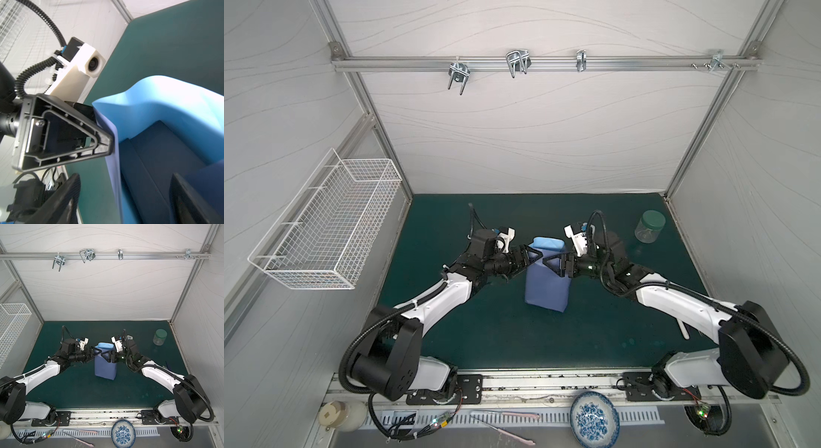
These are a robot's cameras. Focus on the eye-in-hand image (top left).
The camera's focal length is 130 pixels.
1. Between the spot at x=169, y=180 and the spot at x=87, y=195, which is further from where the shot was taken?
The spot at x=87, y=195 is further.
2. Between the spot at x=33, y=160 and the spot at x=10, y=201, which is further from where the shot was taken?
The spot at x=10, y=201 is further.
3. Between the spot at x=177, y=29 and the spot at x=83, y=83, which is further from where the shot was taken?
The spot at x=177, y=29 is further.
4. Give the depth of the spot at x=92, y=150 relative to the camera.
0.116 metres from the camera.
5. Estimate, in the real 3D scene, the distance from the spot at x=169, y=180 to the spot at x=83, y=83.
roughly 0.174 metres
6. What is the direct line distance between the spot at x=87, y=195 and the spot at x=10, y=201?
Around 0.179 metres, point to point.
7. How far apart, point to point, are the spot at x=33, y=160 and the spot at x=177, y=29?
~0.479 metres
